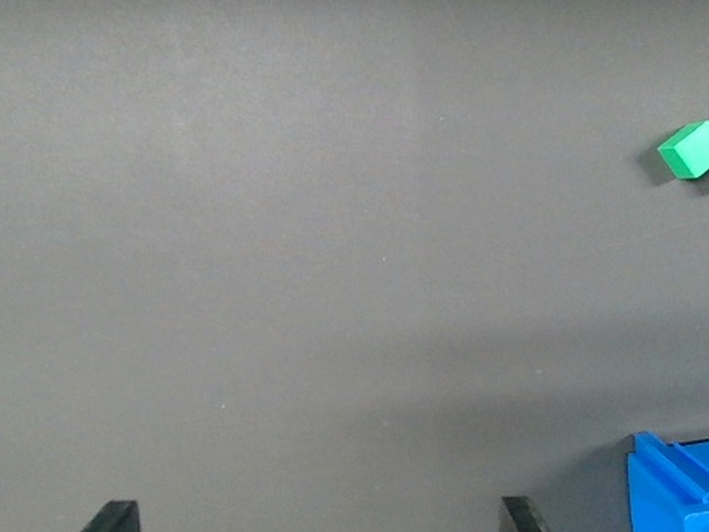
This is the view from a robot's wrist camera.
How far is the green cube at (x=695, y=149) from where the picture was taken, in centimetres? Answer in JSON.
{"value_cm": 52.7}

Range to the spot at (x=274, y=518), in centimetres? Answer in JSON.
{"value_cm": 60.7}

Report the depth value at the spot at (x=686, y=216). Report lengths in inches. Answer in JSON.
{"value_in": 22.4}

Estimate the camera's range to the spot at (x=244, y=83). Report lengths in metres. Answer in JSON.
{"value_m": 0.556}

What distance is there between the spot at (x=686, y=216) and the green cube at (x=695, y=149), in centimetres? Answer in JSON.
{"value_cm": 7.0}

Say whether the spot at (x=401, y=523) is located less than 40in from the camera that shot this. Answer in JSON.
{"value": true}

